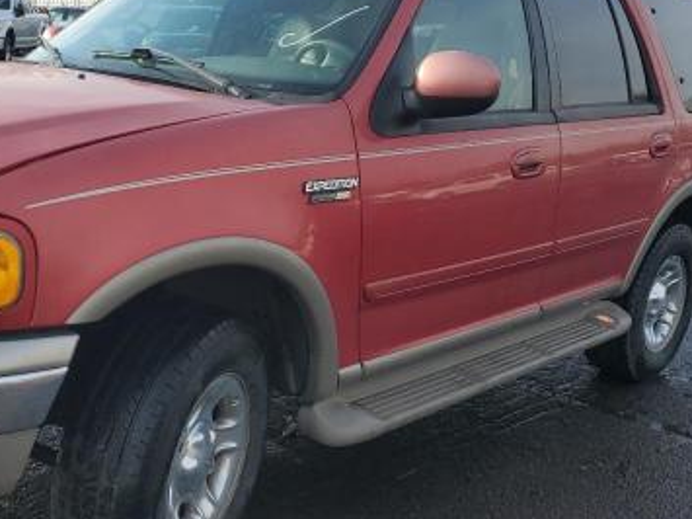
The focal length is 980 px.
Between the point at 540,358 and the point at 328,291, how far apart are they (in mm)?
1396

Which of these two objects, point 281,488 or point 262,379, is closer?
point 262,379

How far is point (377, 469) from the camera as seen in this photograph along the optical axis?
3.93 m

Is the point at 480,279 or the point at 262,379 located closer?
the point at 262,379

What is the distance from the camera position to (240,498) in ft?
9.76

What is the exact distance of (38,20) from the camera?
24.1 metres

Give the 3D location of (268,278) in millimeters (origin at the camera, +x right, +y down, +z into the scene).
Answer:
(-230, 54, 2866)

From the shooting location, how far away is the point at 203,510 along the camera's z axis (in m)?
2.88

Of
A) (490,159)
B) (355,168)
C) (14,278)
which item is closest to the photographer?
(14,278)

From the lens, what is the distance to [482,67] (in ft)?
10.4

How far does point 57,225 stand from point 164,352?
20.1 inches

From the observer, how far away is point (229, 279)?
283 centimetres

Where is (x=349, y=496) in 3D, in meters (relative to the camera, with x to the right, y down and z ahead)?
(0.01, 0.88, 3.65)

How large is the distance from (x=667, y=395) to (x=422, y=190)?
2659mm

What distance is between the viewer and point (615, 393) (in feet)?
17.2

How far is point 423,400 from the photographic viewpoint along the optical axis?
338cm

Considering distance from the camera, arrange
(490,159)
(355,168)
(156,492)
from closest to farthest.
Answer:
(156,492)
(355,168)
(490,159)

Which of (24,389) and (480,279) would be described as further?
(480,279)

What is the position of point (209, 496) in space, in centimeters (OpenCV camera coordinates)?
(-41, 71, 290)

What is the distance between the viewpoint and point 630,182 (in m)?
4.57

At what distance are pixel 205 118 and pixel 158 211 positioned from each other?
15.2 inches

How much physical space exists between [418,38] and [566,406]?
228 centimetres

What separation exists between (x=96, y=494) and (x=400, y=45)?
1755 mm
